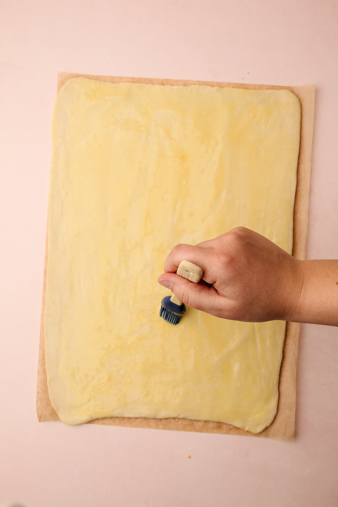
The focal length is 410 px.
check: width of the parchment paper seen at (292, 328) < 44 cm?
yes

Give me the width of the dough seen at (133, 230), please.
around 27.4 cm

So how far away from us is the dough seen at (133, 230) in this picture?
around 46.1 cm

Range to the pastry brush seen at (173, 302)?
around 42.8 cm

